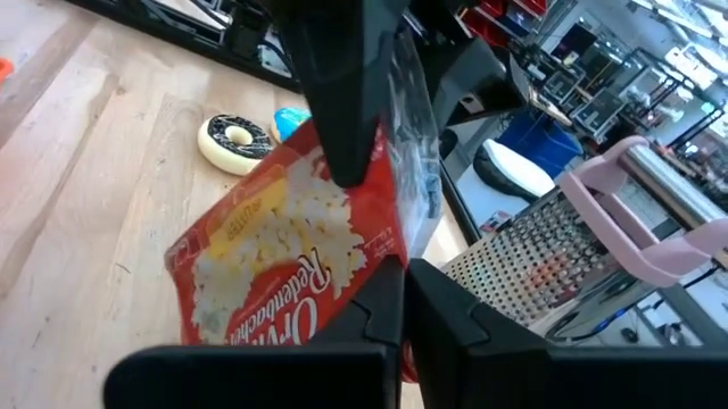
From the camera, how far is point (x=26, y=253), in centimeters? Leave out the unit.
24.8
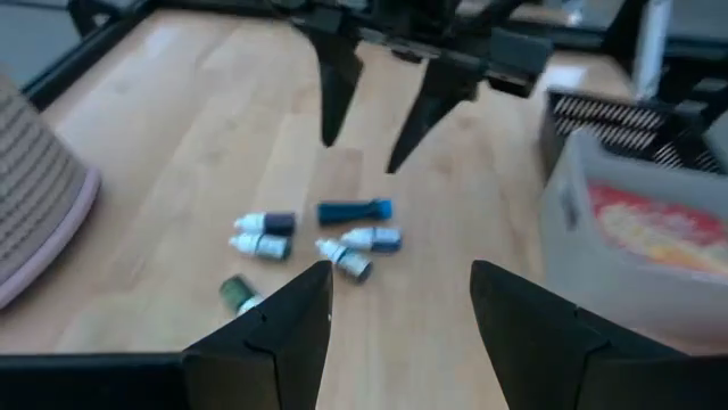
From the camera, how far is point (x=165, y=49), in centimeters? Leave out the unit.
49.3
